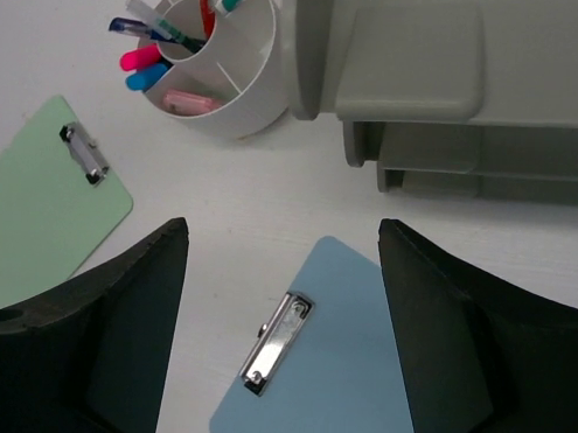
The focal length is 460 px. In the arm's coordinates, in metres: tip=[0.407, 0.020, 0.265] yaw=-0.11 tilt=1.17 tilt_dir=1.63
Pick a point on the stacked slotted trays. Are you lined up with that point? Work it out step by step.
Stacked slotted trays: pixel (493, 50)
Spot straight below the gripper: (406, 272)
Error right in the image: about 0.075 m
Error up in the image: about 0.080 m
Image right, in the arm's axes = (cos(yaw), sin(yaw)) = (cos(-0.11), sin(-0.11)) = (0.994, -0.110)
Image up, in the arm's axes = (-sin(yaw), cos(yaw)) = (0.110, 0.994)
Move = error right * image right + error up * image up = 0.075 * (0.994, -0.110) + 0.080 * (0.110, 0.994) = (0.083, 0.071) m
Goal = tip + move = (0.407, 0.020) + (0.083, 0.071) = (0.490, 0.091) m
Distance to move = sqrt(0.083^2 + 0.071^2) = 0.109 m
Lined up (within 0.02 m)? 0.109 >= 0.02, so no
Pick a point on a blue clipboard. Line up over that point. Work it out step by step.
Blue clipboard: pixel (318, 365)
Spot straight below the gripper: (406, 272)
Error right in the image: about -0.083 m
Error up in the image: about -0.078 m
Image right, in the arm's axes = (cos(yaw), sin(yaw)) = (cos(-0.11), sin(-0.11)) = (0.994, -0.110)
Image up, in the arm's axes = (-sin(yaw), cos(yaw)) = (0.110, 0.994)
Move = error right * image right + error up * image up = -0.083 * (0.994, -0.110) + (-0.078) * (0.110, 0.994) = (-0.091, -0.068) m
Goal = tip + move = (0.407, 0.020) + (-0.091, -0.068) = (0.316, -0.048) m
Distance to move = sqrt((-0.091)^2 + (-0.068)^2) = 0.114 m
Lined up before moving (within 0.02 m)? 0.114 >= 0.02, so no
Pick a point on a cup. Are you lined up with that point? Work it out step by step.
Cup: pixel (218, 74)
Spot straight below the gripper: (406, 272)
Error right in the image: about -0.140 m
Error up in the image: about 0.175 m
Image right, in the arm's axes = (cos(yaw), sin(yaw)) = (cos(-0.11), sin(-0.11)) = (0.994, -0.110)
Image up, in the arm's axes = (-sin(yaw), cos(yaw)) = (0.110, 0.994)
Move = error right * image right + error up * image up = -0.140 * (0.994, -0.110) + 0.175 * (0.110, 0.994) = (-0.120, 0.189) m
Goal = tip + move = (0.407, 0.020) + (-0.120, 0.189) = (0.287, 0.209) m
Distance to move = sqrt((-0.120)^2 + 0.189^2) = 0.224 m
Lined up (within 0.02 m)? 0.224 >= 0.02, so no
